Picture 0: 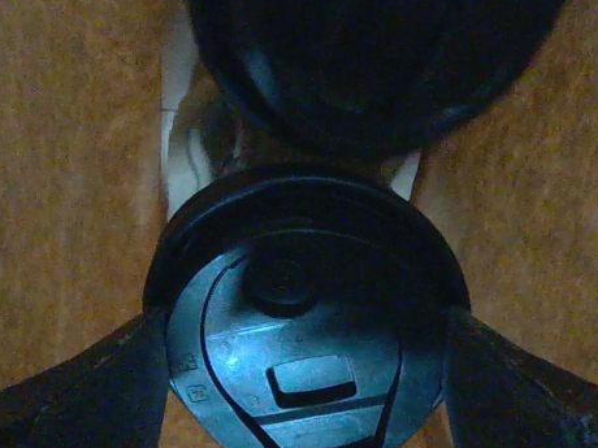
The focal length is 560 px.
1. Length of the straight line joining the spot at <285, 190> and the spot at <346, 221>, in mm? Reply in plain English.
I get 14mm.
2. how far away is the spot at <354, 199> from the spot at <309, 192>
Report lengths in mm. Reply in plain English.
Best guess: 10mm.
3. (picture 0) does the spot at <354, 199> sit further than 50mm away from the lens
yep
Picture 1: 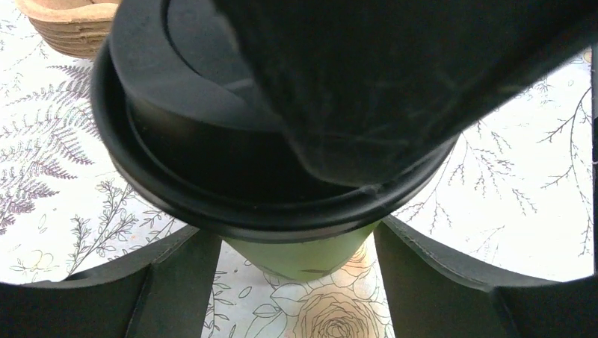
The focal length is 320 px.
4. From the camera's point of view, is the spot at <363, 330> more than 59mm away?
yep
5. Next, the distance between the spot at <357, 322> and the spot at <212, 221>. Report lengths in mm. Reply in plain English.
About 115mm, straight-line.
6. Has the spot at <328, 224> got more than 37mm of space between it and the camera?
yep
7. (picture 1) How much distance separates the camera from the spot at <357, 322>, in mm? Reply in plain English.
Approximately 149mm.
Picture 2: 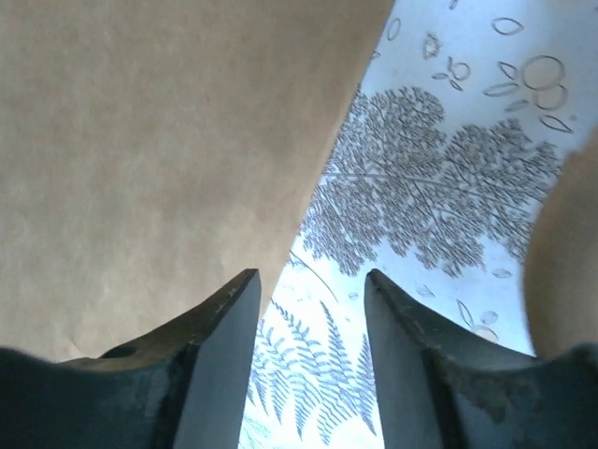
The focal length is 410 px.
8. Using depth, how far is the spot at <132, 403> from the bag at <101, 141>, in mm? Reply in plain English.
Approximately 139mm.
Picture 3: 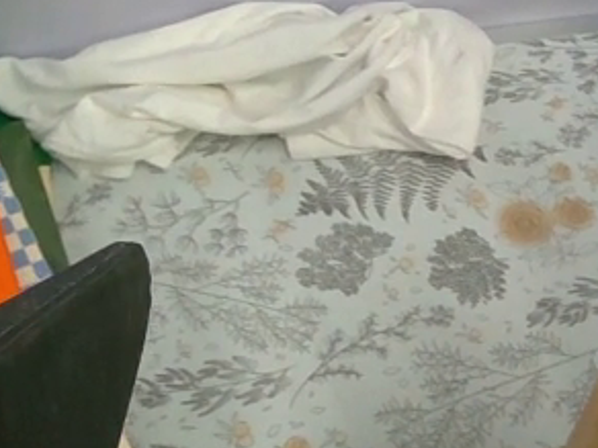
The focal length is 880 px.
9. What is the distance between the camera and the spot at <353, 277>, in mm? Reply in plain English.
About 642mm from the camera.
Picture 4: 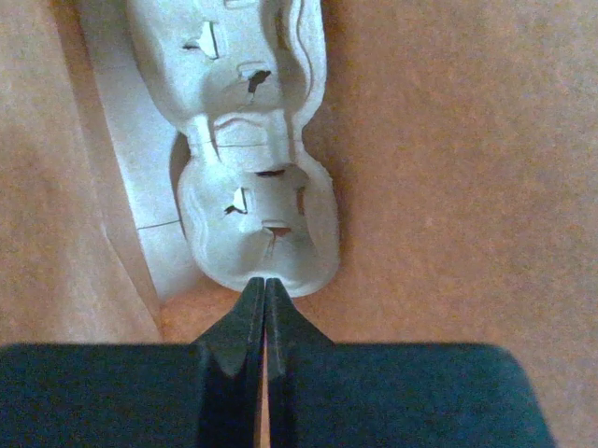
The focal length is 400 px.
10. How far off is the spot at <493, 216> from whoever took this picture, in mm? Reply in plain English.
Its depth is about 136mm.
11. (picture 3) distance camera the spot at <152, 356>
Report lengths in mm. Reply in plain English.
617mm.
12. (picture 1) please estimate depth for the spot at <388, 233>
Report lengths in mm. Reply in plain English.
125mm or so.
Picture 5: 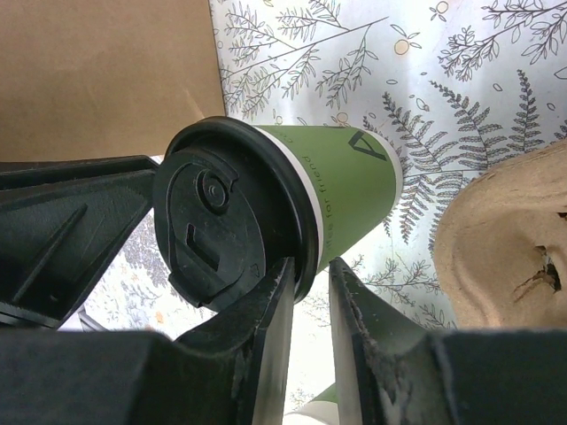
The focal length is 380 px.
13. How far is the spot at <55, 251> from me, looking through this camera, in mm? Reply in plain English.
176mm, roughly.
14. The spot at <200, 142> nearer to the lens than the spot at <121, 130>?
yep
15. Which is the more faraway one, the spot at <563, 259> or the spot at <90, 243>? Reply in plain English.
My answer is the spot at <90, 243>.
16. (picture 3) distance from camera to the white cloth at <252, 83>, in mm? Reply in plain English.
It's 688mm away.
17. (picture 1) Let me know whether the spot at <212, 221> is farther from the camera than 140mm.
nope
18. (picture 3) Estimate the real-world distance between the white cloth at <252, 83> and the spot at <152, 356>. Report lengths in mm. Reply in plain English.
Roughly 219mm in a straight line.
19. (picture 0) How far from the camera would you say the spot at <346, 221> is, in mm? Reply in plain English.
Around 115mm.
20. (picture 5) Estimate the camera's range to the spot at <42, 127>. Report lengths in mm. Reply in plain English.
226mm, roughly.
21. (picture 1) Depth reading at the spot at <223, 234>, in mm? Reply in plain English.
Close to 66mm.
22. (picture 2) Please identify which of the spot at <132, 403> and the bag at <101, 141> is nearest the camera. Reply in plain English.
The closer one is the spot at <132, 403>.
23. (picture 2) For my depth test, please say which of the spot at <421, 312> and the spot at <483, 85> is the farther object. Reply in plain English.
The spot at <483, 85> lies farther out.
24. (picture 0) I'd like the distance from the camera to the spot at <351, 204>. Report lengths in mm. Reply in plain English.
Its depth is about 118mm.
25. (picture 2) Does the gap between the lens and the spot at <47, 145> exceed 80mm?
yep
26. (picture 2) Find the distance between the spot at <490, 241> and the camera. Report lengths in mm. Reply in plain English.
Roughly 142mm from the viewpoint.
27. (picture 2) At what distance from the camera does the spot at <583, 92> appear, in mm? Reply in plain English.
Maybe 113mm.
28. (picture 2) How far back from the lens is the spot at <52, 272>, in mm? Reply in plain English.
Roughly 173mm from the viewpoint.
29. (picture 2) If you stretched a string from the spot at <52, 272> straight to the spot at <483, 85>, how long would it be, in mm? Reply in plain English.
My estimate is 182mm.
